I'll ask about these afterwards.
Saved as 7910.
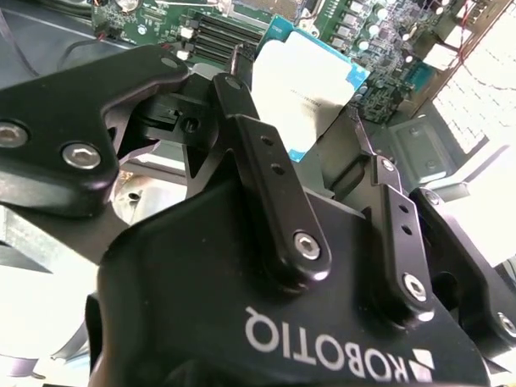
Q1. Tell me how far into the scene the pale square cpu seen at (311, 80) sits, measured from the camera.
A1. 13.0 cm.

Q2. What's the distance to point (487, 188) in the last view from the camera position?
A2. 24.2 cm.

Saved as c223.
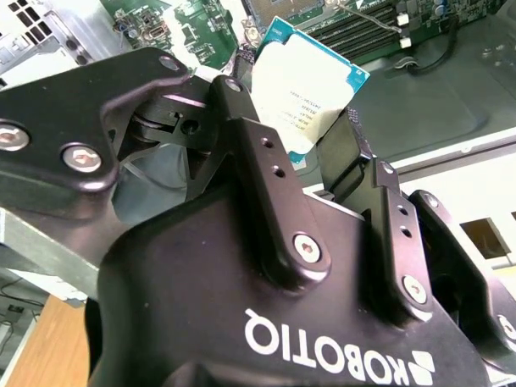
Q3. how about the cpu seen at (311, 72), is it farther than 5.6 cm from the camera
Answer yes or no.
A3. Yes.

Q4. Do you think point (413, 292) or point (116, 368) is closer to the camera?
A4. Point (116, 368).

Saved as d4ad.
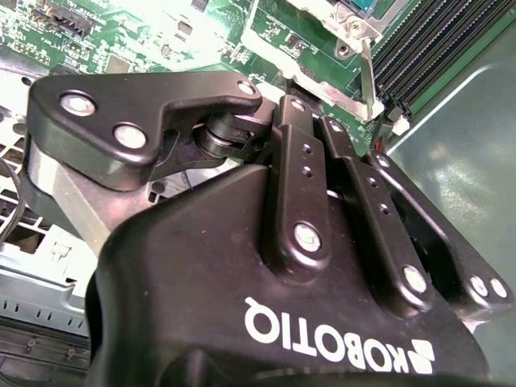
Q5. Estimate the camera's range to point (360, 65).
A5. 18.5 cm.

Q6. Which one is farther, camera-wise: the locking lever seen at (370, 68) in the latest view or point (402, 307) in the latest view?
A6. The locking lever seen at (370, 68) in the latest view.

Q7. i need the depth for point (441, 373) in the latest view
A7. 6.2 cm.

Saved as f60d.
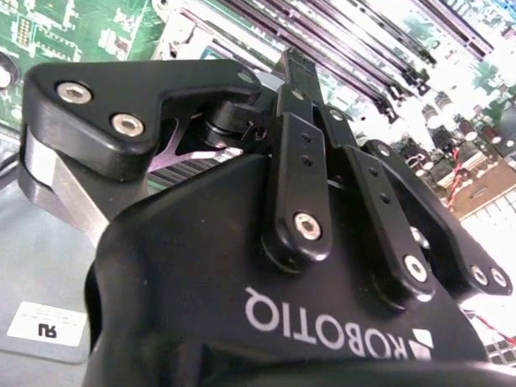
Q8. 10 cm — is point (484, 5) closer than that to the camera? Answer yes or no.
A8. No.

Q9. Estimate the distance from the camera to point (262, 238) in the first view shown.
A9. 6.4 cm.

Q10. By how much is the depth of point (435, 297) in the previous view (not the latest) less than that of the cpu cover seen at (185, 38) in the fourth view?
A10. 9.6 cm.

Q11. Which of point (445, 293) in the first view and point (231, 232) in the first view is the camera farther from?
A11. Point (445, 293) in the first view.

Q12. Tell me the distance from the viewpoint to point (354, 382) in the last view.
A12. 4.6 cm.

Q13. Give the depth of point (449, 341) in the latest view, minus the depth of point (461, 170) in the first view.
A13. -16.8 cm.

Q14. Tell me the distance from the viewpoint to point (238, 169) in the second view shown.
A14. 7.9 cm.

